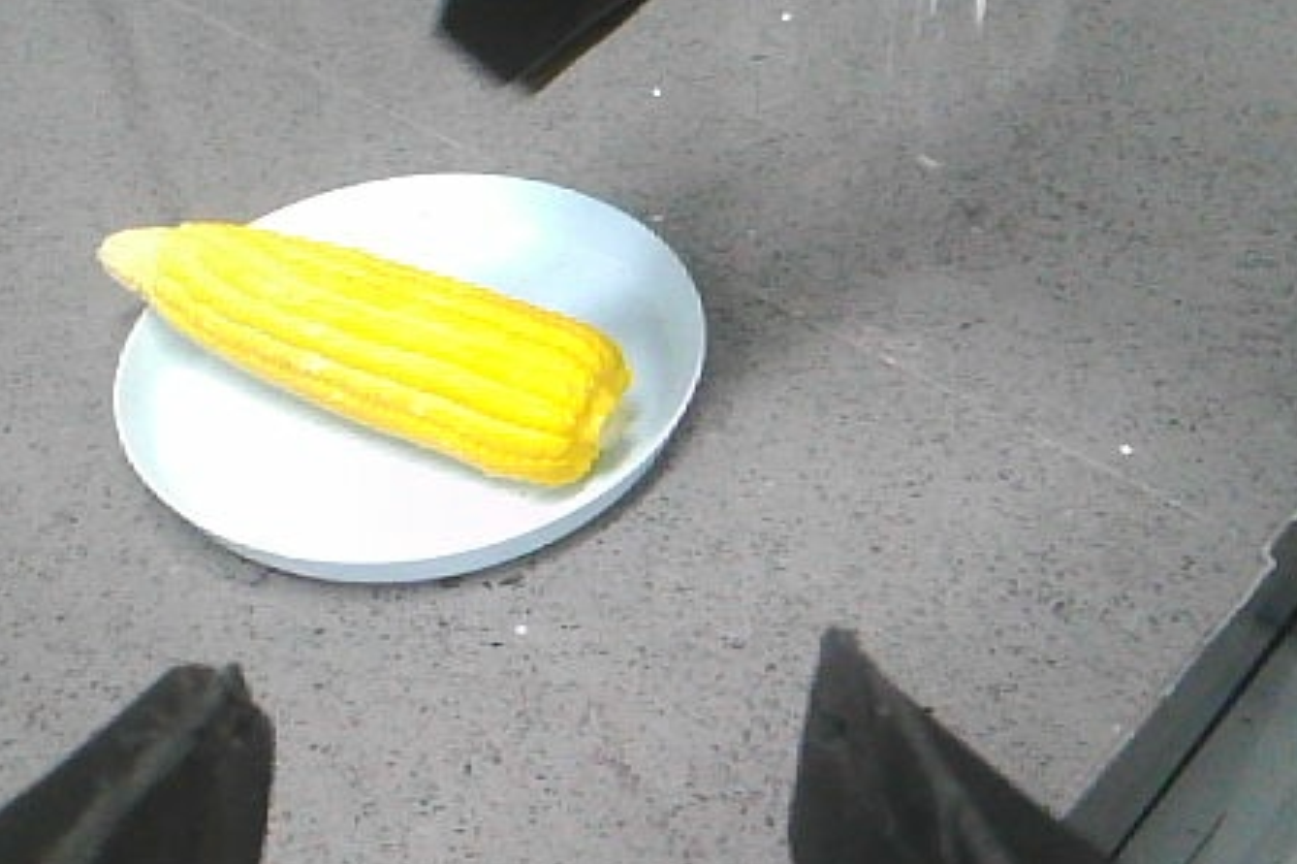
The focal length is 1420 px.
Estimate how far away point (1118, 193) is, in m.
0.501
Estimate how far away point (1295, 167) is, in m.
0.503
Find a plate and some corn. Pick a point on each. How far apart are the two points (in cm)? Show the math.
Plate: pixel (312, 496), depth ≈ 41.8 cm
Corn: pixel (492, 379), depth ≈ 39.3 cm
Difference in the image plane ≈ 6.3 cm
Depth difference = 41.8 − 39.3 = 2.5 cm
Distance = √(difference in the image plane² + depth difference²) = √(6.3² + 2.5²) = 6.8 cm
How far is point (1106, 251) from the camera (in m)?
0.479
